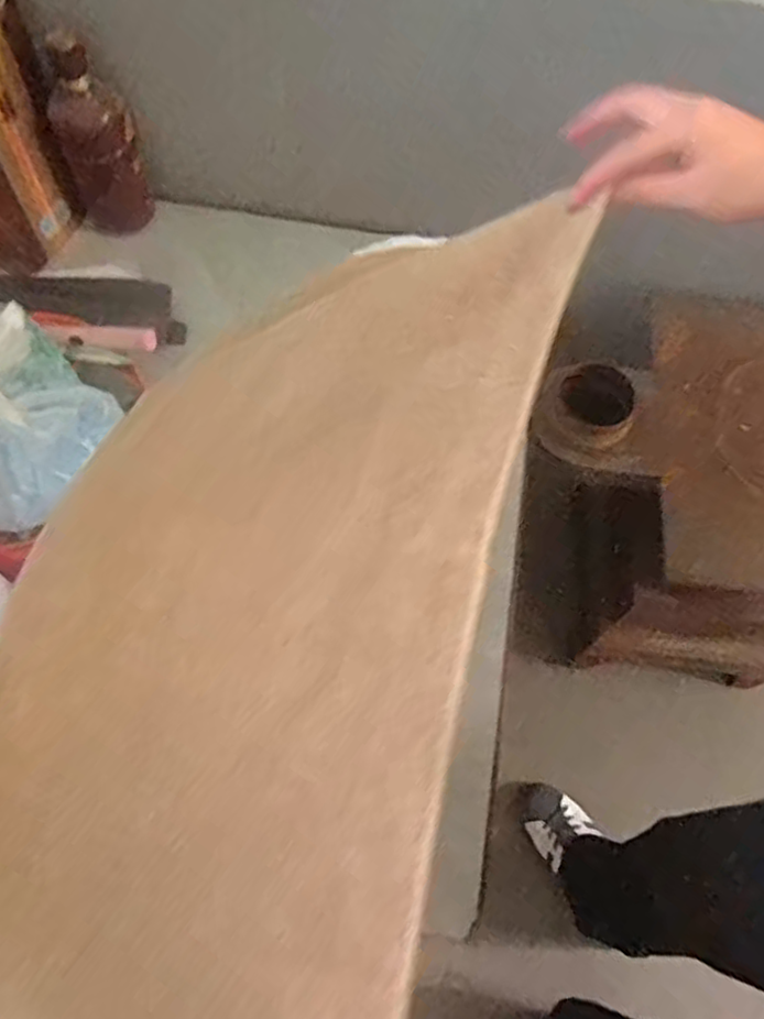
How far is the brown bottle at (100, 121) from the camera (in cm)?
85.9
